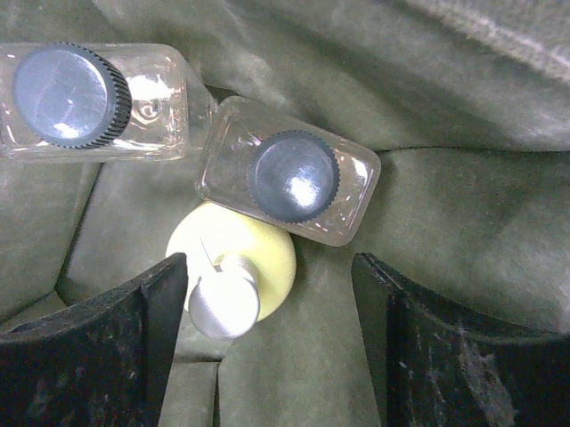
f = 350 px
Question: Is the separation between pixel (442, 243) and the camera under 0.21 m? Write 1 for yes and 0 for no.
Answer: 1

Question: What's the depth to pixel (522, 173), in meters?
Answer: In this image, the depth of pixel (522, 173) is roughly 0.09 m.

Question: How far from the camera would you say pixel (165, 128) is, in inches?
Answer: From where the picture was taken, pixel (165, 128) is about 5 in away.

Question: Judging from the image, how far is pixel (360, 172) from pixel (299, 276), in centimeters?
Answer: The real-world distance between pixel (360, 172) and pixel (299, 276) is approximately 10 cm.

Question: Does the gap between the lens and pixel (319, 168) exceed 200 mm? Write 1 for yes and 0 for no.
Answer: 0

